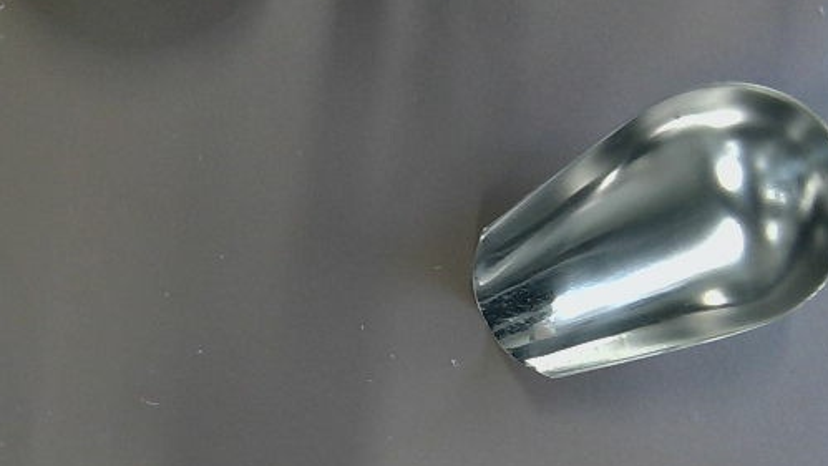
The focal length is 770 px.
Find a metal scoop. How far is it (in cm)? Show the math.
Location: (672, 231)
Edge pixels: (662, 102), (726, 335)
Size in the image = sqrt((726 - 662)^2 + (335 - 102)^2) = 242 px
Actual size: about 9.8 cm
Distance = focal length * actual size / size in the image = 770 * 9.8 / 242 = 31.2 cm
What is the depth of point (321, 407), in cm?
34.3
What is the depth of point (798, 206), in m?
0.292
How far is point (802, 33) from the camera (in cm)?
33.6
